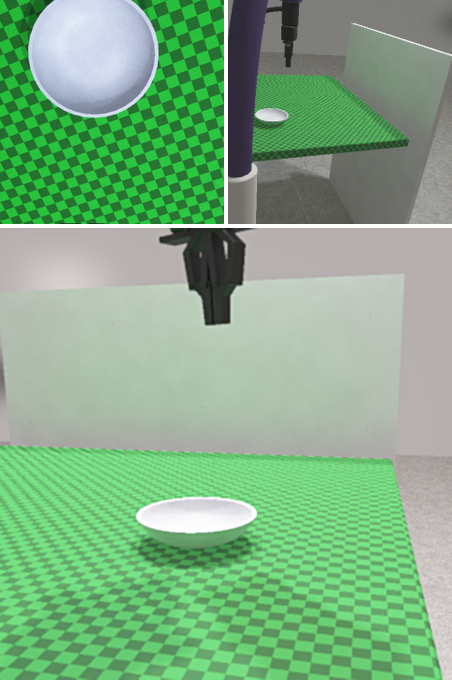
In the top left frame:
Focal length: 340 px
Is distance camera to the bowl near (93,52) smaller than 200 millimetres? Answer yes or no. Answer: no
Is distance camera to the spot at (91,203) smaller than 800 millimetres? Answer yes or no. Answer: yes
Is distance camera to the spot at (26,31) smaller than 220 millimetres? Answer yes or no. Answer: no
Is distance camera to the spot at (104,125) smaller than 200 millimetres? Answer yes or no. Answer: no
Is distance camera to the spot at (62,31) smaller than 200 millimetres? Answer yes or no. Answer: no
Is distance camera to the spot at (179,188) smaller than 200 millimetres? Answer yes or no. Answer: no
